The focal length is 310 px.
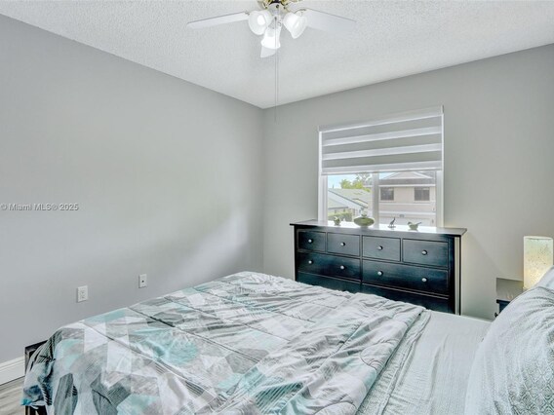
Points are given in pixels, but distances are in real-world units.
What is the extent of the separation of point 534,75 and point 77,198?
3.93m

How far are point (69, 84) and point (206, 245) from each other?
79.5 inches

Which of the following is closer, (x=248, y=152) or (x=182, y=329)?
(x=182, y=329)

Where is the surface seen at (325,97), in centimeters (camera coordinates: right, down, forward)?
(59, -135, 376)

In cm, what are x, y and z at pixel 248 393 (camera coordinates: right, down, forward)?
(-9, 58, 95)

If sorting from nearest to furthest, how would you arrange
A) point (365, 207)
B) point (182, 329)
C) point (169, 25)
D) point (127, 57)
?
point (182, 329) < point (169, 25) < point (127, 57) < point (365, 207)

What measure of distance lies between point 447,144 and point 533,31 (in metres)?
1.01

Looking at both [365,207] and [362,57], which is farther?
[365,207]

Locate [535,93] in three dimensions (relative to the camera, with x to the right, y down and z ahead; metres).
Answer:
(2.16, -0.96, 2.64)

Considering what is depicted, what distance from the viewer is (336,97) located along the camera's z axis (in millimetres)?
3681

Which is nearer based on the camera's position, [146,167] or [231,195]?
[146,167]

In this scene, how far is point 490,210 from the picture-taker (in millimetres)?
2845

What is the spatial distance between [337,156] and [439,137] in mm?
1077

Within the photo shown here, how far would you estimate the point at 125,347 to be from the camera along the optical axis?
1221 millimetres

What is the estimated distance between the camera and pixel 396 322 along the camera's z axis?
1.48 m

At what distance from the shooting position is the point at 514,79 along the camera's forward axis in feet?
8.94

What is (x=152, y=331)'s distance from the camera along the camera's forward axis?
137 centimetres

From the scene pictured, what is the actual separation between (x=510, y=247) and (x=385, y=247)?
3.46ft

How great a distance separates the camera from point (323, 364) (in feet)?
3.63

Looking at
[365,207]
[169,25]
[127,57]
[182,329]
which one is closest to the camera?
[182,329]

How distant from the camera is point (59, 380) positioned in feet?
3.80

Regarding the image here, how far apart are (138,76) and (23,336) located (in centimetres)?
234

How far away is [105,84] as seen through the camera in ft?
8.52
